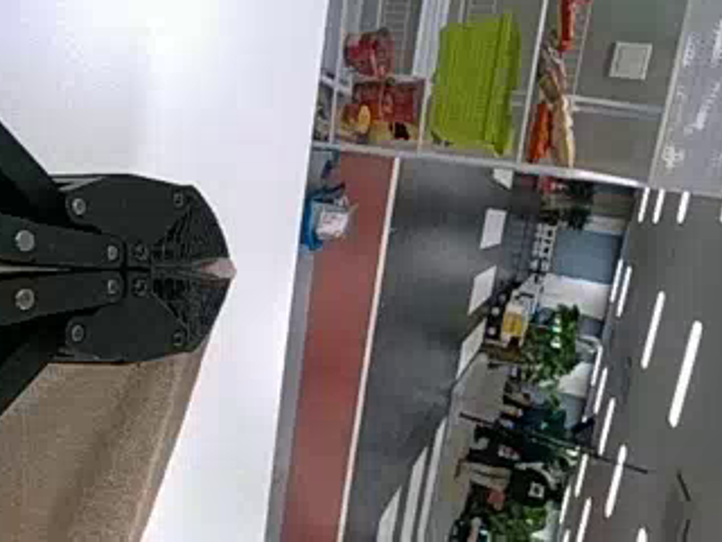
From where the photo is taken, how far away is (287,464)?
8.262ft

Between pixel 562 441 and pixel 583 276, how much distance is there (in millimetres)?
7535

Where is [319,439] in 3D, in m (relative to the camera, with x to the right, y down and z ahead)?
(-0.236, 0.974, 2.849)

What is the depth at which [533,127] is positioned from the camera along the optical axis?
1.250 meters

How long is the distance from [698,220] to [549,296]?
21.714ft

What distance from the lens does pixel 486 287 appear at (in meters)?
7.565

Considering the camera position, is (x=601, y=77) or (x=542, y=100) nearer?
(x=542, y=100)

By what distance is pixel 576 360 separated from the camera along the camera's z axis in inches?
355.98

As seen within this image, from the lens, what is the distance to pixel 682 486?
15.825 feet

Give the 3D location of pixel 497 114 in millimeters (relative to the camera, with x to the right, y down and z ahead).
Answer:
(375, -429, 1312)

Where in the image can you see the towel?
(91,450)

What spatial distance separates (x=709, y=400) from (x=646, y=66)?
429.0 centimetres

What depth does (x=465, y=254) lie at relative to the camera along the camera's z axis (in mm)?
5648

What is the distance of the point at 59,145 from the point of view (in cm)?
28.2

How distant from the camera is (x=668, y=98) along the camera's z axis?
129.7 centimetres

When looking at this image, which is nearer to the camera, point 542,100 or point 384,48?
point 542,100

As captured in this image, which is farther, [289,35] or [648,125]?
[648,125]

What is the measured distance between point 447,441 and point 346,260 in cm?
486.1
